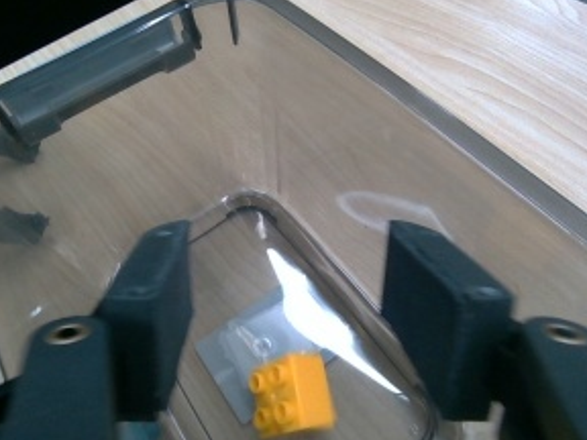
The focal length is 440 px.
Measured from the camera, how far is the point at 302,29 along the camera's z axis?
7.38 inches

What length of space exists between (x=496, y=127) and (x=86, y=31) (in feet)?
1.209

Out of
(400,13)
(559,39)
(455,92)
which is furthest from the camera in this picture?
(400,13)

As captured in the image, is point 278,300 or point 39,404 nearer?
point 39,404

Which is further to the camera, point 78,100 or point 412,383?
point 412,383

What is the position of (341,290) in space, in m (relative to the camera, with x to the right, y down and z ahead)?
(0.027, 0.040, 0.257)

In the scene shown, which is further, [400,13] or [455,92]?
[400,13]

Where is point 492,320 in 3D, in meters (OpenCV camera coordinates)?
(0.032, 0.016, 0.074)

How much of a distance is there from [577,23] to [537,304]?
317 mm

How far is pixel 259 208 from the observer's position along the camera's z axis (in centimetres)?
28.8

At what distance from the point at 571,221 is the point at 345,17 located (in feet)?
1.048

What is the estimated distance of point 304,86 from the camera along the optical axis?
8.18 inches

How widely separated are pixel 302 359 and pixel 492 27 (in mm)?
317

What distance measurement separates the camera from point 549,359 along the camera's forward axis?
0.064 m

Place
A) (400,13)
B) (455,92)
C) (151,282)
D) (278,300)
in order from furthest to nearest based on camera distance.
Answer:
(400,13), (455,92), (278,300), (151,282)

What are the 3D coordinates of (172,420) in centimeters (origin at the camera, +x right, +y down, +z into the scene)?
(-6.3, 10.4, 22.1)

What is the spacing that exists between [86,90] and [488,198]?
0.172 metres

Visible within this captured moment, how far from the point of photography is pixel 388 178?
0.194 meters

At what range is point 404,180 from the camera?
7.30 inches

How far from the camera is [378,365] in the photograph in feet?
0.767

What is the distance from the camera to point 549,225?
13.5cm

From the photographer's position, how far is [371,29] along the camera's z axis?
384mm

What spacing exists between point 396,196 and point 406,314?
11.2cm
